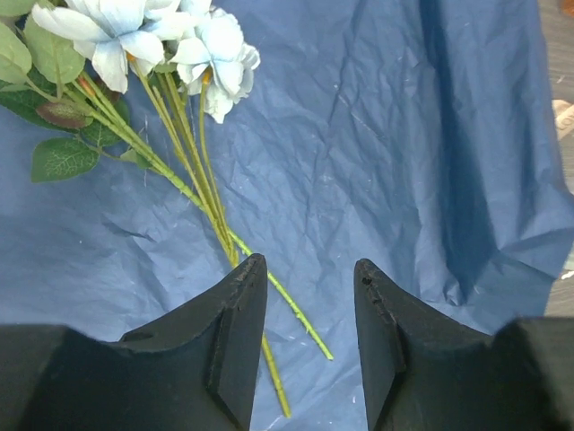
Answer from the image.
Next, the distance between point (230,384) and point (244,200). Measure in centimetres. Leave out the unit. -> 23.7
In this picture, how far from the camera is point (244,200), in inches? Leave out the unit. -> 12.4
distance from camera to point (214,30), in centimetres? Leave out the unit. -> 25.7
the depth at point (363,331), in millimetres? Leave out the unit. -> 111
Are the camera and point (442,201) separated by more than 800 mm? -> No.
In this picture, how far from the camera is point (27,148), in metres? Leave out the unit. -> 0.264
